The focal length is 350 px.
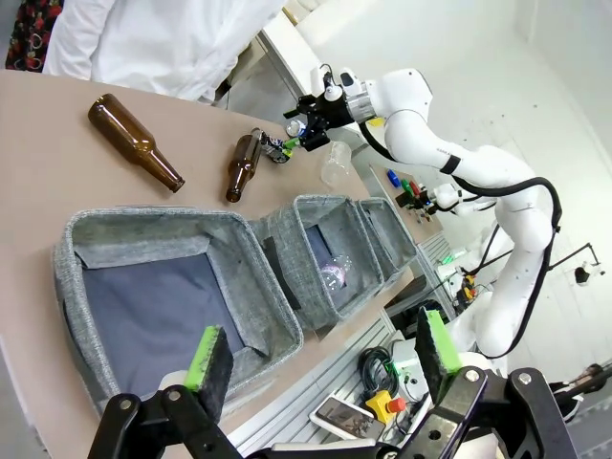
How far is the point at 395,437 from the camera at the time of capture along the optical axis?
0.854m

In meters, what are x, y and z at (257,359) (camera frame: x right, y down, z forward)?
(-0.070, 0.181, 0.482)

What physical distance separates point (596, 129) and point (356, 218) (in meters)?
3.138

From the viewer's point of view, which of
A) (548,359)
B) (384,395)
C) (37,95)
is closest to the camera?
(37,95)

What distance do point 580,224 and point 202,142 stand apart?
3389 mm

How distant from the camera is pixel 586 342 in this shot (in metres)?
2.638

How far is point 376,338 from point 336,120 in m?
0.684

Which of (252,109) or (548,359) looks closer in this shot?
(252,109)

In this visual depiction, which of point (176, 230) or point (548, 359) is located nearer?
point (176, 230)

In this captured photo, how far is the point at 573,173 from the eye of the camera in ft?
8.268

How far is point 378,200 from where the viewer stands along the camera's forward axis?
1093mm

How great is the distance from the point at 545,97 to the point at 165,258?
11.432ft

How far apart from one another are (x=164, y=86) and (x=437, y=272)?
5.997 ft

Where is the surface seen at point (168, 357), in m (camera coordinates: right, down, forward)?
(-0.169, 0.151, 0.388)

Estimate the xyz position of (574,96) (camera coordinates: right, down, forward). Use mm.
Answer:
(2538, -1314, 2381)

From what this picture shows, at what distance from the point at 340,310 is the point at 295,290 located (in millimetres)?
107

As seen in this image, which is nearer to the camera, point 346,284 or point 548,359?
point 346,284

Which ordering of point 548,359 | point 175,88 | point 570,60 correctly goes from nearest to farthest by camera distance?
point 175,88 → point 570,60 → point 548,359

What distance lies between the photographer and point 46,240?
1.059 feet

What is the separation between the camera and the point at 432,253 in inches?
84.82

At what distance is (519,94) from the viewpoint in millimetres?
2667

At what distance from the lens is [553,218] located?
0.679 m

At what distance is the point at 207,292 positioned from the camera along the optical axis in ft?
1.576
